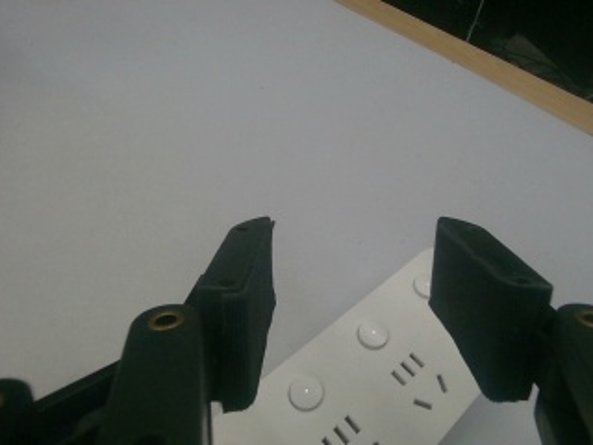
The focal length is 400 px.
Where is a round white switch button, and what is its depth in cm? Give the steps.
Location: (304, 392)
Edges: (290, 394), (323, 394)
Size in pixels = 323 - 290 = 33 px
Real size ≈ 1.4 cm
Depth = focal length * real size / size in pixels = 400 * 1.4 / 33 = 17.0 cm
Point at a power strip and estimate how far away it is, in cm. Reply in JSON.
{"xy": [377, 386], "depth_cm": 17.7}
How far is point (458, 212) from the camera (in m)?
0.29
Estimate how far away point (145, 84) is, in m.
0.37
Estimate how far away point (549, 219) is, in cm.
29.8
